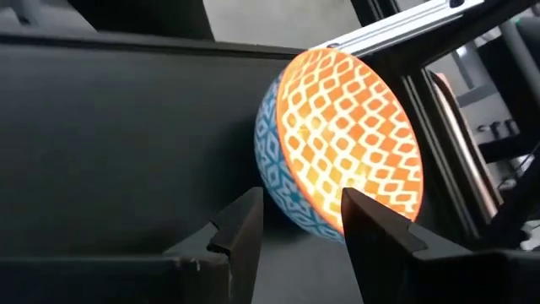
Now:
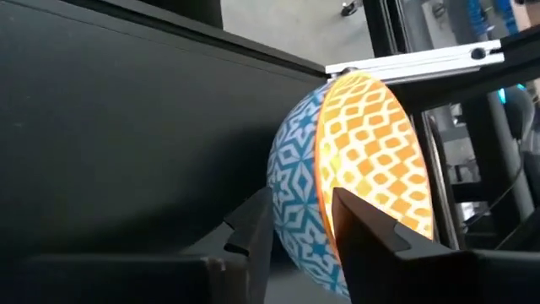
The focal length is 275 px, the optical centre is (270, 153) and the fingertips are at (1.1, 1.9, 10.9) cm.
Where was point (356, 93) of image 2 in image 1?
[325, 67]
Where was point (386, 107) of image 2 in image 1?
[358, 73]
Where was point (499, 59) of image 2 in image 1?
[478, 1]
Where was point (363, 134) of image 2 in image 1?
[347, 103]
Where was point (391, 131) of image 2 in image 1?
[370, 94]
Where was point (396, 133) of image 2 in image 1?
[375, 95]
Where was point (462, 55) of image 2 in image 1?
[440, 6]
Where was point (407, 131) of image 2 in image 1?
[384, 91]
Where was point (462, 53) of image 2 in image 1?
[440, 4]
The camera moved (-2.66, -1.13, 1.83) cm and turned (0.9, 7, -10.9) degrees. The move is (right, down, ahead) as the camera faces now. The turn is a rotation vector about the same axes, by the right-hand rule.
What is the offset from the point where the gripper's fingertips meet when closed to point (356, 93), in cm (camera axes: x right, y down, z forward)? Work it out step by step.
Match in image 1: (325, 67)
Lens distortion: small
With the camera's turn undone = (325, 67) rotated by (-0.9, -7, 10.9) degrees = (305, 82)
Shift in x = 305 - 356 = -51 px
Pixels from centre = 305 - 270 = 35 px
Depth = (focal length * move right - pixels from centre * move ahead) / shift = (275 * (-2.66) - 35 * 1.83) / (-51) = (-731.5 - 64.05) / (-51) = -795.55 / (-51) = 15.6 cm
Right of the camera = (x - centre x) * depth / focal length = (356 - 270) * 15.6 / 275 = 4.9 cm
Down from the camera = (y - centre y) * depth / focal length = (93 - 153) * 15.6 / 275 = -3.4 cm
Offset = (right, down, depth) - fingertips = (4.9, -3.4, 15.6) - (1.1, 1.9, 10.9) = (3.8, -5.3, 4.7) cm
If I closed now, would that point be between the fingertips? no
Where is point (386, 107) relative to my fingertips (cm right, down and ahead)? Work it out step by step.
Match in image 1: (358, 73)
Lens distortion: small
With the camera's turn undone = (358, 73) rotated by (-0.9, -7, 10.9) degrees = (335, 94)
Shift in x = 335 - 386 = -51 px
Pixels from centre = 335 - 270 = 65 px
Depth = (focal length * move right - pixels from centre * move ahead) / shift = (275 * (-2.66) - 65 * 1.83) / (-51) = (-731.5 - 118.95) / (-51) = -850.45 / (-51) = 16.7 cm
Right of the camera = (x - centre x) * depth / focal length = (386 - 270) * 16.7 / 275 = 7.0 cm
Down from the camera = (y - centre y) * depth / focal length = (107 - 153) * 16.7 / 275 = -2.8 cm
Offset = (right, down, depth) - fingertips = (7.0, -2.8, 16.7) - (1.1, 1.9, 10.9) = (5.9, -4.7, 5.8) cm
If I closed now, would that point be between the fingertips? no
